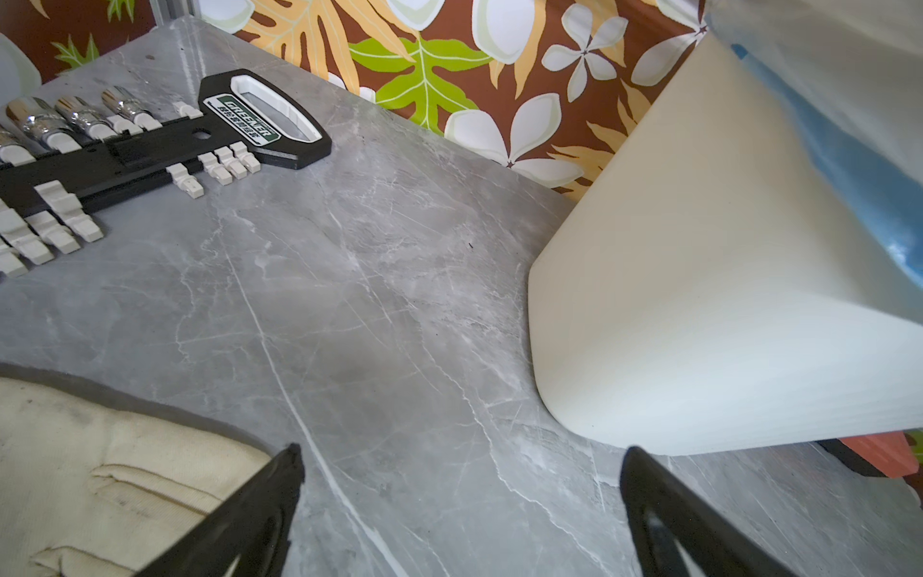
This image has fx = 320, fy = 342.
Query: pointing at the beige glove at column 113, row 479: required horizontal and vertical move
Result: 17.6 cm left and 6.8 cm down
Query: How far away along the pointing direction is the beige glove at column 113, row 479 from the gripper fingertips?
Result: 4.2 cm
